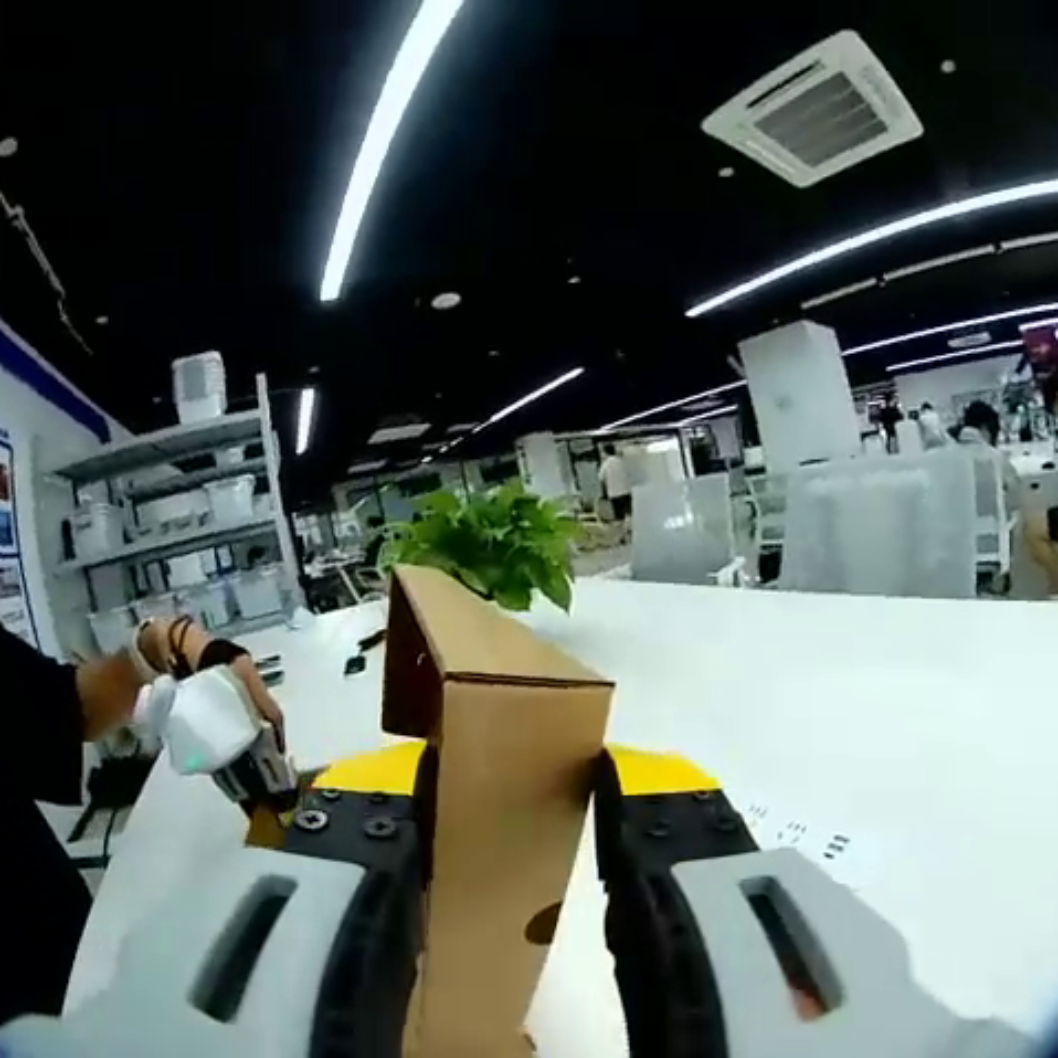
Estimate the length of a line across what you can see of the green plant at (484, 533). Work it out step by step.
Actual size: about 27.8 cm
Edge pixels: (419, 510), (571, 565)
Size in pixels = sqrt((571 - 419)^2 + (565 - 510)^2) = 162 px
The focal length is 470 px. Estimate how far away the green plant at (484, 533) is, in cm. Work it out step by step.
Depth = focal length * actual size / size in pixels = 470 * 27.8 / 162 = 80.7 cm
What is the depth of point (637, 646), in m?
0.78
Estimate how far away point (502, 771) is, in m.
0.10
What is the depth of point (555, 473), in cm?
527.2
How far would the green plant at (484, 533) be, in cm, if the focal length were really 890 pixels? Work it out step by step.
Depth = focal length * actual size / size in pixels = 890 * 27.8 / 162 = 152.7 cm
